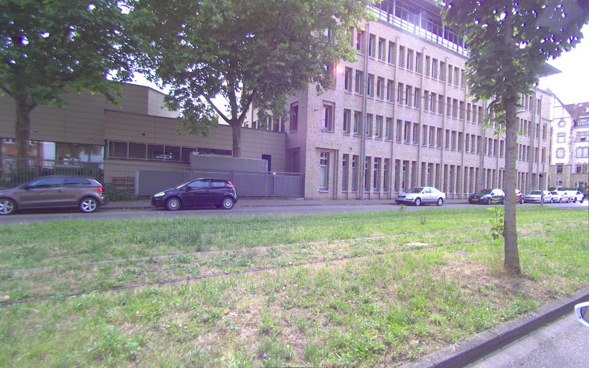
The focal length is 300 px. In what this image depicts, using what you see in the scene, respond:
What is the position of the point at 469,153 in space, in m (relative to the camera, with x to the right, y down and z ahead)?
(19.61, -3.61, 34.34)

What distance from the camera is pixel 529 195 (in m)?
33.9

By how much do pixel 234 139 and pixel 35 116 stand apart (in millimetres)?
13407

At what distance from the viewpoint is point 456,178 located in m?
33.5

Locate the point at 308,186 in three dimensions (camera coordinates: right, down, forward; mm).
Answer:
(882, 6, 22757)

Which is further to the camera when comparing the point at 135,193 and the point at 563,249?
the point at 135,193

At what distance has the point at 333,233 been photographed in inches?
310

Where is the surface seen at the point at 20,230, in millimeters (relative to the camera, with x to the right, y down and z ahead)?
(-6252, 959, 6837)

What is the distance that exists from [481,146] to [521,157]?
10.6m

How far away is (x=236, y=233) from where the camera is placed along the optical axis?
7.38 meters

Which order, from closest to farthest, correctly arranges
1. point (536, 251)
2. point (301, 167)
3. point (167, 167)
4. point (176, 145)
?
point (536, 251) → point (167, 167) → point (301, 167) → point (176, 145)

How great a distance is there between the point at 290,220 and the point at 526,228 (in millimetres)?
8034

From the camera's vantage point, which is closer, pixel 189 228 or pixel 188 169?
pixel 189 228

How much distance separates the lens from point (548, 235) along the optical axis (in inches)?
363

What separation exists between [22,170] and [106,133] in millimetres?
5013

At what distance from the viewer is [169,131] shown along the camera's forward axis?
20461mm

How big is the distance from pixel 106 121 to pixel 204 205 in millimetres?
8932

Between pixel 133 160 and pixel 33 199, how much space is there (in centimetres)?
864

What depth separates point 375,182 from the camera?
27113 mm

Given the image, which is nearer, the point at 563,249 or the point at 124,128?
the point at 563,249

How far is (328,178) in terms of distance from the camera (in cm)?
2408

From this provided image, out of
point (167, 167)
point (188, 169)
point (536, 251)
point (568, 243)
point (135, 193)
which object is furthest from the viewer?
point (167, 167)

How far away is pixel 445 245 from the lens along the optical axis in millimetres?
6951
